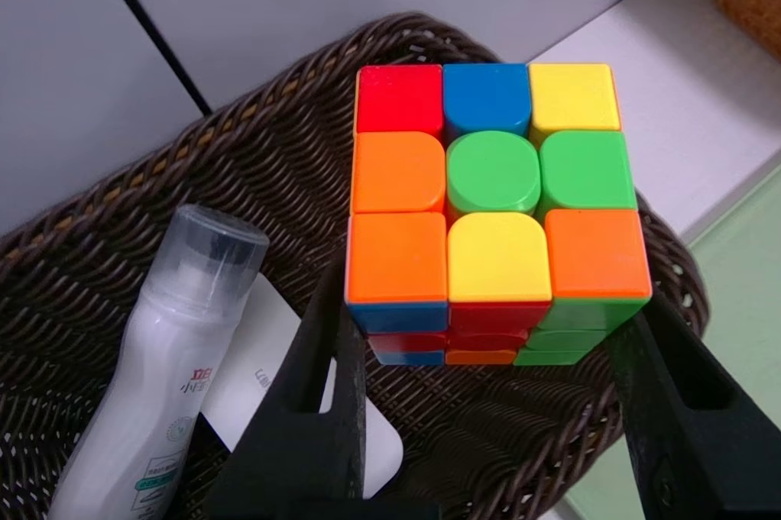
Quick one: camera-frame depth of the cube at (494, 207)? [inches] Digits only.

3.9

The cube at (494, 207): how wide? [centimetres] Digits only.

1.9

